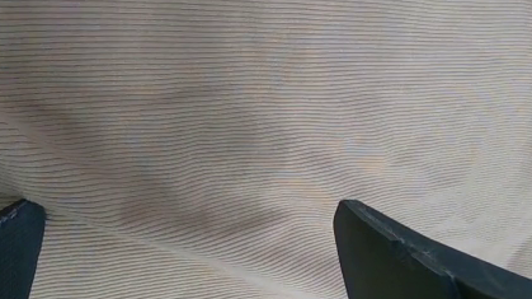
[request] What lateral correction lines the TCP up with the ribbed cloth near (183,43) in centimetres? Format: JSON Positive means right.
[reply] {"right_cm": -0.2}
[request] How far does the hand have to reach forward to get level with the ribbed cloth near (183,43) in centimetres? Format: JSON
[reply] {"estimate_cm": 4.1}
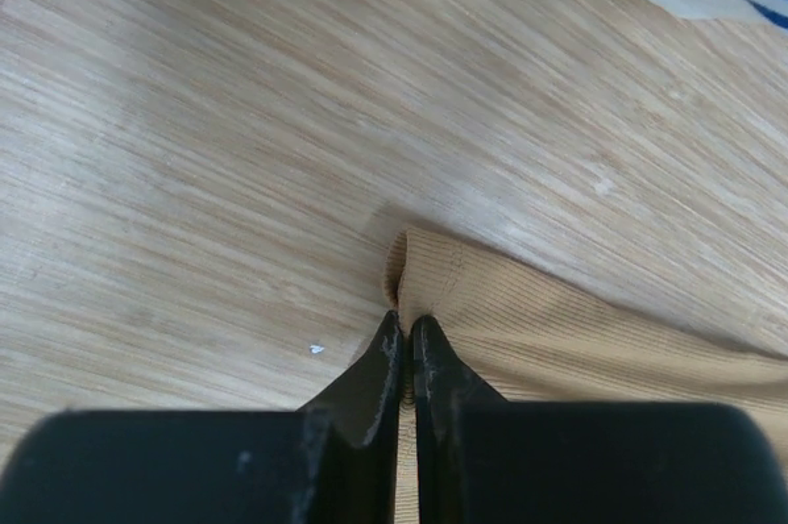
[request] What lateral correction lines the TCP up with the ribbed cloth near (543,339) in centimetres? Format: JSON Count right as positive.
[reply] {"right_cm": 4.2}
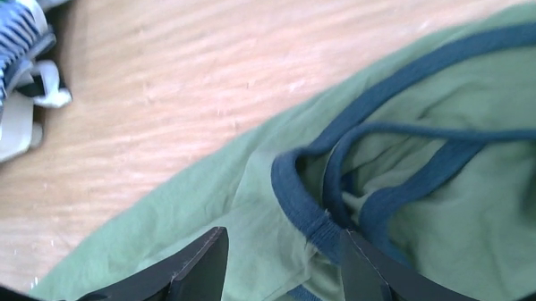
[request] What lateral correction lines the TCP up with the navy-edged strap near (301,208) in centimetres? Format: JSON Count right as positive.
[reply] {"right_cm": 1.0}
